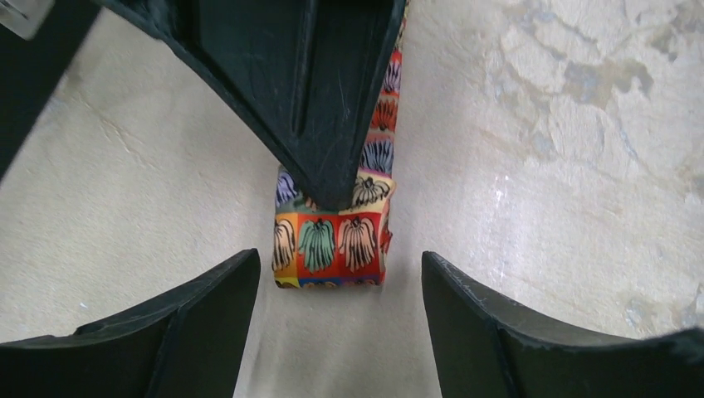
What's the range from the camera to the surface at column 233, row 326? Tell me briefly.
11.8 centimetres, roughly.

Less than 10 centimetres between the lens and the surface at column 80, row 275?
no

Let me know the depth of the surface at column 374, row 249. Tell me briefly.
Looks like 13.6 centimetres.

